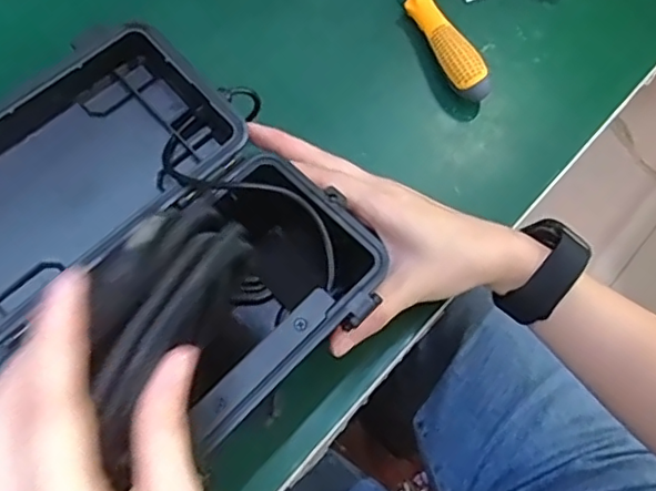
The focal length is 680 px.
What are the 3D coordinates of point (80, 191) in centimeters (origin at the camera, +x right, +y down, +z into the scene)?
(-13.7, -3.2, 38.8)

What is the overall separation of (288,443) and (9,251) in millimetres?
190

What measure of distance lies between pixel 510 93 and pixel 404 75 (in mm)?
79

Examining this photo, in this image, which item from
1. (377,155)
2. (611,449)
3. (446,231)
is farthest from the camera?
(611,449)

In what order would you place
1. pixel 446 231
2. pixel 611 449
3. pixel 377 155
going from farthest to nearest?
1. pixel 611 449
2. pixel 377 155
3. pixel 446 231

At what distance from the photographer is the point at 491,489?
54.7 cm

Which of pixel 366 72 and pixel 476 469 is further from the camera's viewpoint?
pixel 476 469

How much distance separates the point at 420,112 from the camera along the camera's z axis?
1.563 feet

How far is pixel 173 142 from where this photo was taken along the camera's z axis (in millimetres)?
393

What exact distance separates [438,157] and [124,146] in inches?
8.21

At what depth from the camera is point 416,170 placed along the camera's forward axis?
469 millimetres

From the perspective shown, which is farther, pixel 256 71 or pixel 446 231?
pixel 256 71

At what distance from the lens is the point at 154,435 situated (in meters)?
0.258

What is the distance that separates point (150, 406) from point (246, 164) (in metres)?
0.151

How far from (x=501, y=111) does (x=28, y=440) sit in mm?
370

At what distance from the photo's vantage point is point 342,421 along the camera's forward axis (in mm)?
414

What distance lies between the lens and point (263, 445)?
413 millimetres

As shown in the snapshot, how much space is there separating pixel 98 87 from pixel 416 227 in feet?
0.662

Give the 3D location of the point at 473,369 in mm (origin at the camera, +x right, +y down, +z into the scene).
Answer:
(125, 104, 579)

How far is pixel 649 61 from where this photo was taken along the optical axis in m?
0.512

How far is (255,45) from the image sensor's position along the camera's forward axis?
0.491 metres

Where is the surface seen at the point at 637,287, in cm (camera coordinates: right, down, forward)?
(56.6, 7.5, 120.1)

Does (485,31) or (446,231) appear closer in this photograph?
(446,231)
